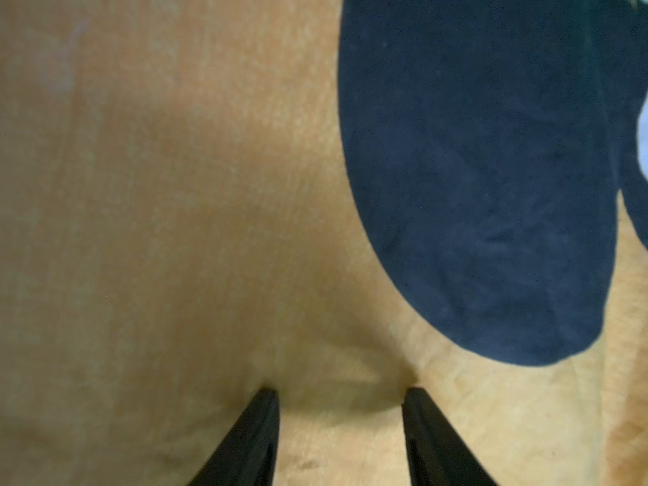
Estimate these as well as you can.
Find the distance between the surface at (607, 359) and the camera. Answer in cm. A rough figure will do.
11 centimetres from the camera.
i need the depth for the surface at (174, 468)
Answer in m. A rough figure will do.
I'd say 0.09 metres.
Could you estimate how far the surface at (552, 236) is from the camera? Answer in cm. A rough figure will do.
Approximately 9 centimetres.
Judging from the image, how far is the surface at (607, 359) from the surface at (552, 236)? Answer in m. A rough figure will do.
The distance is about 0.07 metres.
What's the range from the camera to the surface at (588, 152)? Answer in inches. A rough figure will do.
Estimated at 4 inches.
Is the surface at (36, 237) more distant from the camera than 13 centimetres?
no
